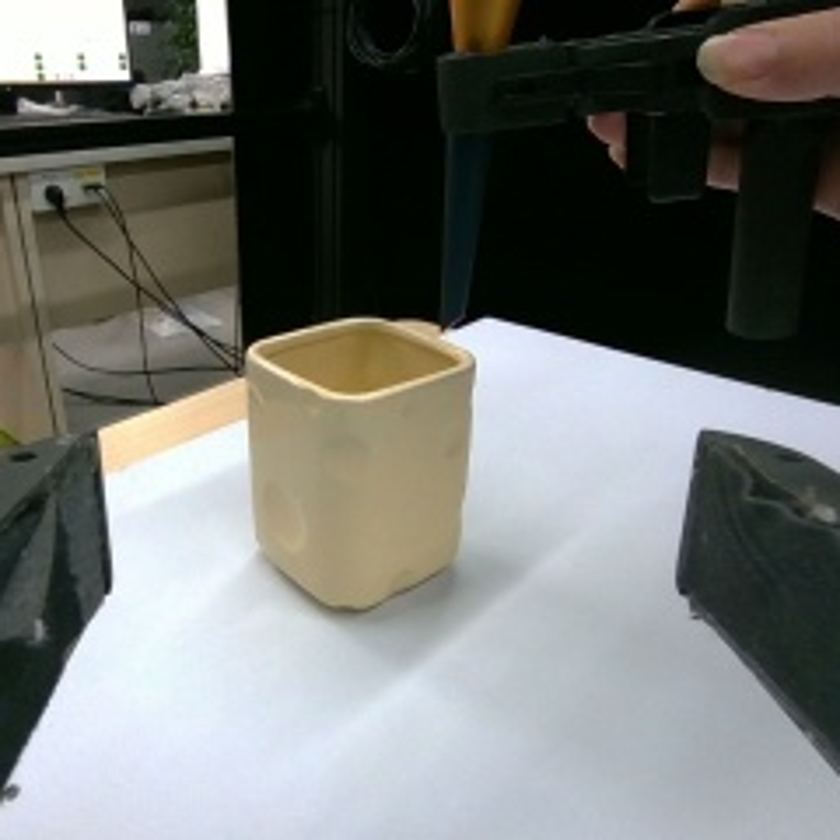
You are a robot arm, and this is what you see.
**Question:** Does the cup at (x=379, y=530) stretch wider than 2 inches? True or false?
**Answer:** true

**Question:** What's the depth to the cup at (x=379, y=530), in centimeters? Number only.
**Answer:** 32

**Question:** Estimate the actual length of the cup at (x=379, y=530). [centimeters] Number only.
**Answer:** 14

